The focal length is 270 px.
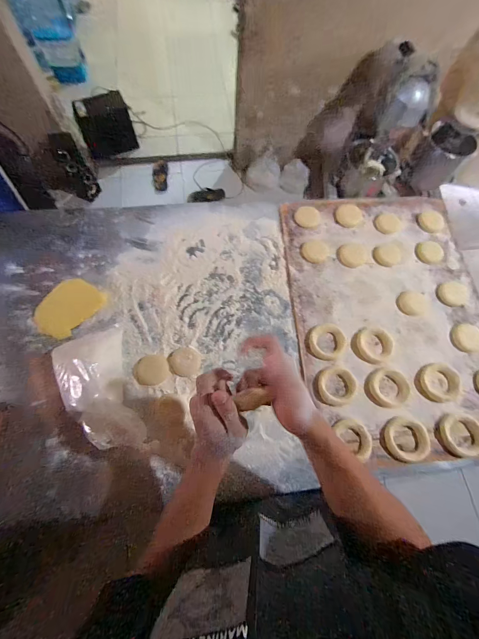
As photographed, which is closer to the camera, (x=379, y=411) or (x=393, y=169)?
(x=379, y=411)

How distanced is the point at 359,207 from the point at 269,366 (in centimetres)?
56.5

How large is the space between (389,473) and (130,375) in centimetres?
50.3

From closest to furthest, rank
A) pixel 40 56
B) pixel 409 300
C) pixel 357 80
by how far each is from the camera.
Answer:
pixel 409 300 → pixel 357 80 → pixel 40 56

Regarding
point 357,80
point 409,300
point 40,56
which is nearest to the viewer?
point 409,300

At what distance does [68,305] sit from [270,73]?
5.081 ft

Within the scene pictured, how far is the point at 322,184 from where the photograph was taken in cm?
170.4

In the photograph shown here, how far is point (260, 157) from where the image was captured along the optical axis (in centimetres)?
167.1

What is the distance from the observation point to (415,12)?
1362mm

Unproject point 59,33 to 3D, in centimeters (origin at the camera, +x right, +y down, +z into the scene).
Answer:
(-122.2, -194.2, 186.4)

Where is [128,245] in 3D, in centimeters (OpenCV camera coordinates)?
(-25.4, -16.8, 62.9)

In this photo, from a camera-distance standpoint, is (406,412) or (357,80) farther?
(357,80)

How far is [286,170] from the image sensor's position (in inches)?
70.23

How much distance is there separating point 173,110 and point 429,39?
1.564 metres

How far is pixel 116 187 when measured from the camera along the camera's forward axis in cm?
174.6

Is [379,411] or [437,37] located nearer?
[379,411]

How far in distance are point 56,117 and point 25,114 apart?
0.758 feet

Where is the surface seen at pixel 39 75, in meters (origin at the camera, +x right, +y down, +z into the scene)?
(-0.921, -1.126, 1.270)

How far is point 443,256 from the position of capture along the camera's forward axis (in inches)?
25.81

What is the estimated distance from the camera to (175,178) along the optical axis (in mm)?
1812

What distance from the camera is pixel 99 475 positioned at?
49.5 centimetres

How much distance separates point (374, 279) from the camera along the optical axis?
2.049 feet

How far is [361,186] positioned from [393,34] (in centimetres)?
73.9
